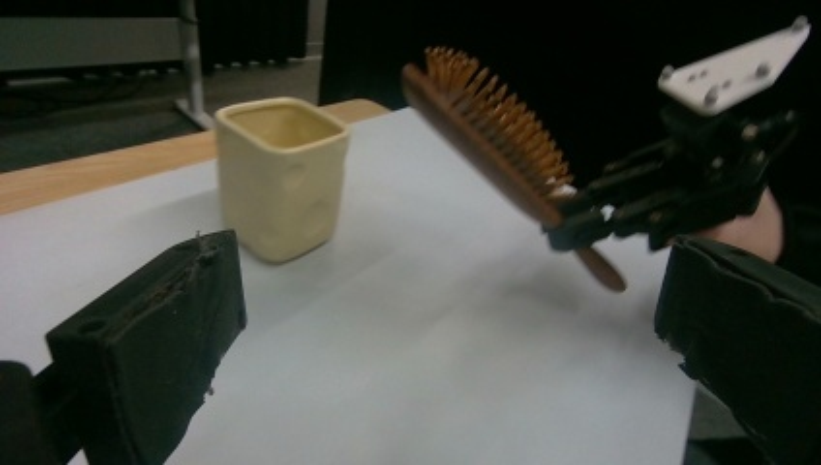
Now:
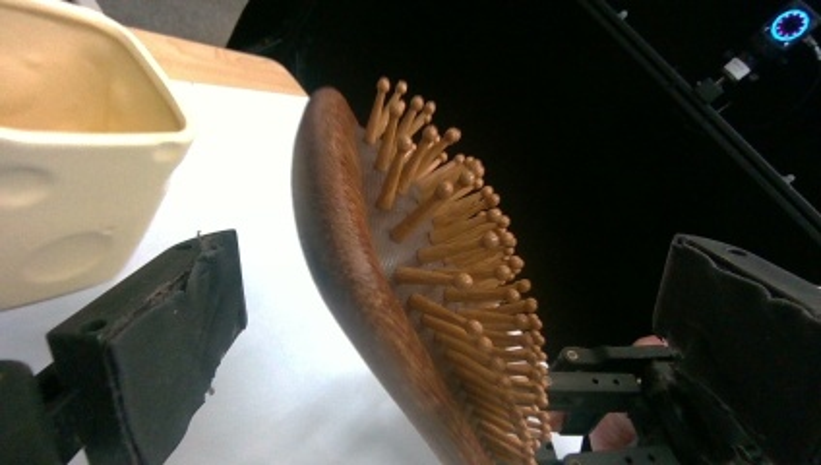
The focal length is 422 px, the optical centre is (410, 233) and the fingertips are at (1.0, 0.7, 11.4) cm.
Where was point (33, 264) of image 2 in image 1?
[304, 224]
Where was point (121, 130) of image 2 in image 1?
[320, 139]
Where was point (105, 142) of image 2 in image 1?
[318, 144]
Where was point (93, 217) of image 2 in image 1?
[319, 190]
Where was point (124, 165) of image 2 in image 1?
[327, 155]
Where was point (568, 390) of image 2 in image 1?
[609, 184]
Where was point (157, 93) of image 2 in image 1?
[323, 122]
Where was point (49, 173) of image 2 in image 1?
[303, 166]
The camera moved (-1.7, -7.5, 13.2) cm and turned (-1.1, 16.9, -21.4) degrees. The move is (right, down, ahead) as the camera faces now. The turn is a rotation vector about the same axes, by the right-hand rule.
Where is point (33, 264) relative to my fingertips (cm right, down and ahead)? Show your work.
Same point in image 1: (304, 224)
Lens distortion: small
With the camera's turn undone = (304, 224) rotated by (1.1, -16.9, 21.4) degrees = (174, 146)
Disparity in x = 174 - 33 = 141 px
Pixels from centre = 174 - 410 = -236 px
Depth = (focal length * move right - pixels from centre * move ahead) / disparity = (422 * (-1.7) - (-236) * 13.2) / 141 = (-717.4 - (-3115.2)) / 141 = 2397.8 / 141 = 17.0 cm
Right of the camera: about -15.4 cm
Down from the camera: about 1.3 cm
From the fingertips = (right, down, depth) - fingertips = (-15.4, 1.3, 17.0) - (1.0, 0.7, 11.4) = (-16.4, 0.6, 5.6) cm
Is that point where the fingertips would close? no
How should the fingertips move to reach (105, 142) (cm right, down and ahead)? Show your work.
Same point in image 1: (318, 144)
Lens distortion: small
With the camera's turn undone = (318, 144) rotated by (1.1, -16.9, 21.4) degrees = (224, 71)
Disparity in x = 224 - 105 = 119 px
Pixels from centre = 224 - 410 = -186 px
Depth = (focal length * move right - pixels from centre * move ahead) / disparity = (422 * (-1.7) - (-186) * 13.2) / 119 = (-717.4 - (-2455.2)) / 119 = 1737.8 / 119 = 14.6 cm
Right of the camera: about -10.7 cm
Down from the camera: about -3.2 cm
From the fingertips = (right, down, depth) - fingertips = (-10.7, -3.2, 14.6) - (1.0, 0.7, 11.4) = (-11.7, -3.9, 3.2) cm
Is that point where the fingertips would close? no
